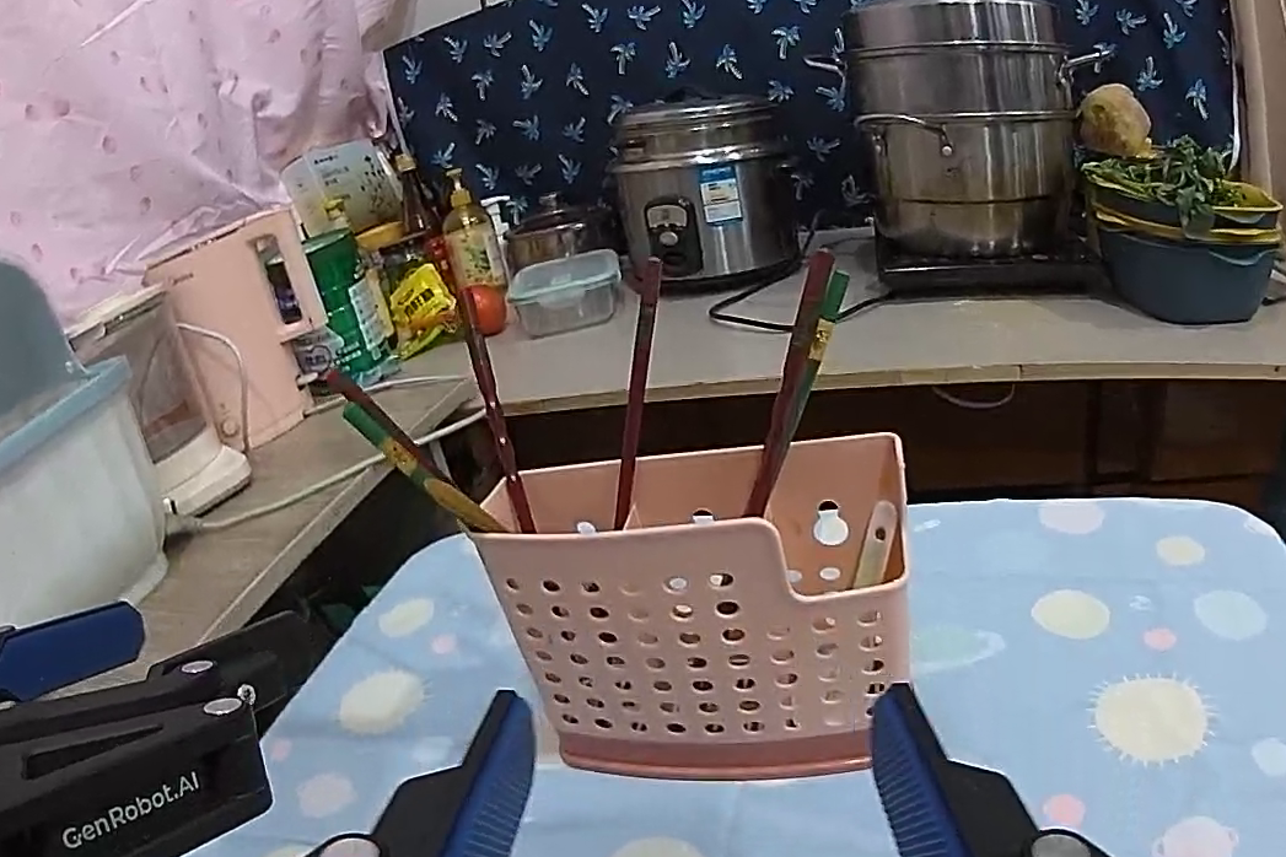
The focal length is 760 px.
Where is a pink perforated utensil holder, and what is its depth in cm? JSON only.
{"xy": [699, 629], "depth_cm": 31.7}
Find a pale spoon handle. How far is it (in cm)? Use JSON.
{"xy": [877, 543], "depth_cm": 34.3}
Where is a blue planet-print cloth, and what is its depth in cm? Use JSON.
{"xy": [1129, 801], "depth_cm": 29.1}
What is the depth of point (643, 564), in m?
0.303
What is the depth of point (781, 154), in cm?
94.0
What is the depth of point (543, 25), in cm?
106.5
